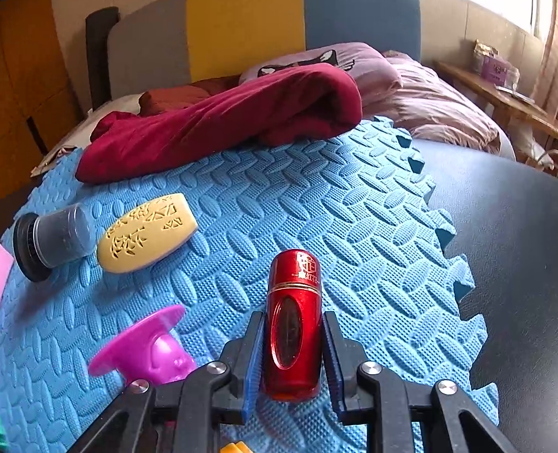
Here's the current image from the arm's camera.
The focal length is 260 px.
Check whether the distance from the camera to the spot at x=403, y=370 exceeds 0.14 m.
No.
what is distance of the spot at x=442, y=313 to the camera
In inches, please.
4.7 in.
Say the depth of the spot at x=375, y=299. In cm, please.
12.9 cm.
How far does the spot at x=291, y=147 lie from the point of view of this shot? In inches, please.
9.5 in.
